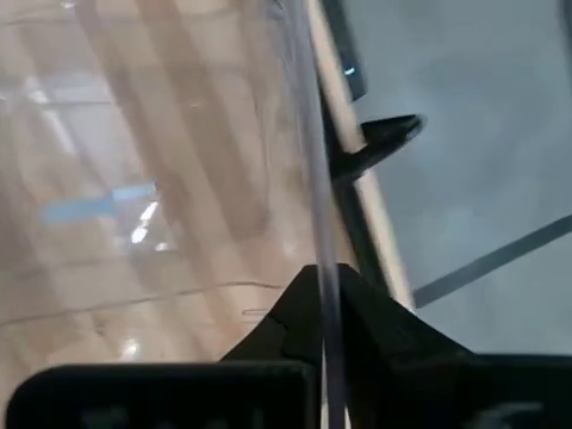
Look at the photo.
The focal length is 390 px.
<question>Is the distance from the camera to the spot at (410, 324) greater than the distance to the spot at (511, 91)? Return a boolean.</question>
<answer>False</answer>
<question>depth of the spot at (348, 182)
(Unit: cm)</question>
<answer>35.1</answer>
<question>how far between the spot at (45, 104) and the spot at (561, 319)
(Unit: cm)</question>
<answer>192.7</answer>
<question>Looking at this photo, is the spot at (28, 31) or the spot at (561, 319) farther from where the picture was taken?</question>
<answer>spot at (561, 319)</answer>
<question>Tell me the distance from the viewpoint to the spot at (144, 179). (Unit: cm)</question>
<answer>32.0</answer>
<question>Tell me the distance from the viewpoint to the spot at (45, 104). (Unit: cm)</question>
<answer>29.3</answer>
